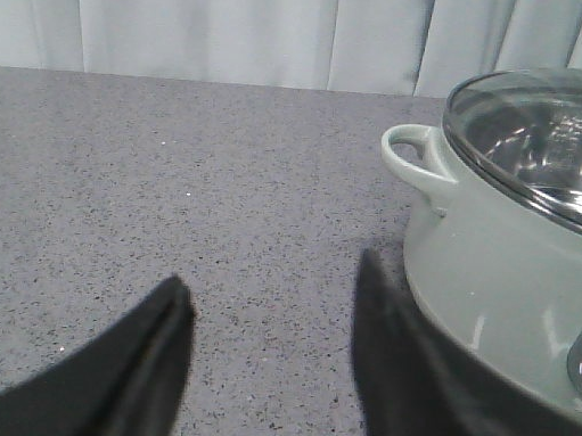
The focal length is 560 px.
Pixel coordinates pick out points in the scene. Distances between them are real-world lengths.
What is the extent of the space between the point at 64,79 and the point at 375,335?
2.282ft

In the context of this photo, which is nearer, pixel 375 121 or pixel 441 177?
pixel 441 177

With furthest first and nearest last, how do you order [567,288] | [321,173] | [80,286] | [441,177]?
1. [321,173]
2. [80,286]
3. [441,177]
4. [567,288]

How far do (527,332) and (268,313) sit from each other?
16.7 centimetres

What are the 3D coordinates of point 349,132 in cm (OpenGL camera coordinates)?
(6.7, 9.8, -63.7)

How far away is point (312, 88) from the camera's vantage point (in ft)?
2.424

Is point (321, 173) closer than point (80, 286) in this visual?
No

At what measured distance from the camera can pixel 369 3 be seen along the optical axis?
2.200 feet

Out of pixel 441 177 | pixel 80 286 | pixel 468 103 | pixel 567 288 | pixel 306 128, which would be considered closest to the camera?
pixel 567 288

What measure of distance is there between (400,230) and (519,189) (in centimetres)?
20.8

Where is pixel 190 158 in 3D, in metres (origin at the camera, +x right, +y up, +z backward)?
(-0.101, 0.060, -0.557)

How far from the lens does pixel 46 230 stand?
44.5cm

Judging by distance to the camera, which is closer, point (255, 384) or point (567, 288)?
point (567, 288)

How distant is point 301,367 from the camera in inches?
13.82

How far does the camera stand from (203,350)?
0.357 m

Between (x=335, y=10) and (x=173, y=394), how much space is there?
2.111 feet

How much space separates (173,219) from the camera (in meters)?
0.471

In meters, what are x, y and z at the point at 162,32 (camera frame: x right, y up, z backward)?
(-0.163, 0.235, -0.697)

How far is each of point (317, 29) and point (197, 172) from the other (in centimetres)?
27.5

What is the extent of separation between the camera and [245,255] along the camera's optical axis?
437mm

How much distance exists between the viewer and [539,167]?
43.7 cm

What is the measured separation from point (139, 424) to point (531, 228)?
233 mm

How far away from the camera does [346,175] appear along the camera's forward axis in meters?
0.553
